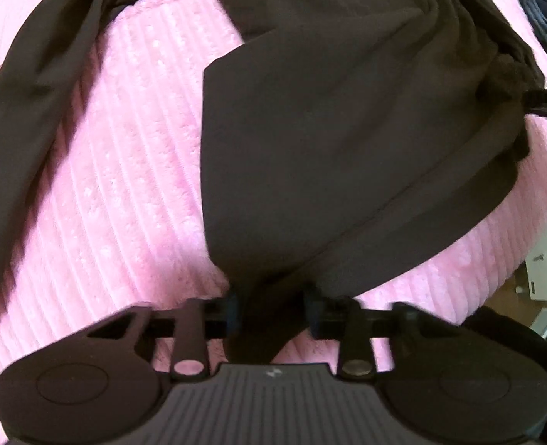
The estimated depth of the spot at pixel (79, 122) from the camera is 5.7 inches.
The z-distance from the camera to the spot at pixel (470, 205) is 7.2 inches.
Comparing the spot at pixel (105, 444) with the spot at pixel (141, 151), the nearer to the camera is the spot at pixel (105, 444).
The spot at pixel (443, 358) is at a depth of 2.3 inches.
The z-distance from the camera to the spot at pixel (162, 214) is 5.8 inches.
The distance between the lens and the spot at pixel (217, 151) is 6.1 inches.
A straight line from the spot at pixel (141, 151) to the spot at pixel (217, 151) would be 1.8 inches long.
